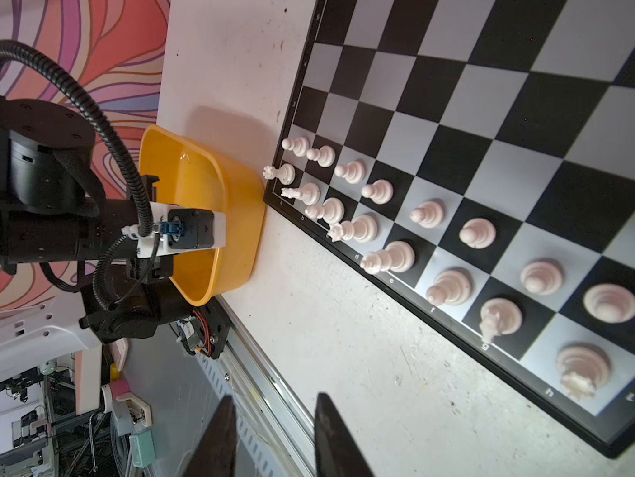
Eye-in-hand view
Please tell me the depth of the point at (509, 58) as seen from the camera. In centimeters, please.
18.0 centimeters
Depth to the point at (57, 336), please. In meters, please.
0.303 meters
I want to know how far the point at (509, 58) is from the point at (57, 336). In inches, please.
18.0 inches
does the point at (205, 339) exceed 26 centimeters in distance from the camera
yep
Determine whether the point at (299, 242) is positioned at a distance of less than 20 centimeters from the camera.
nope
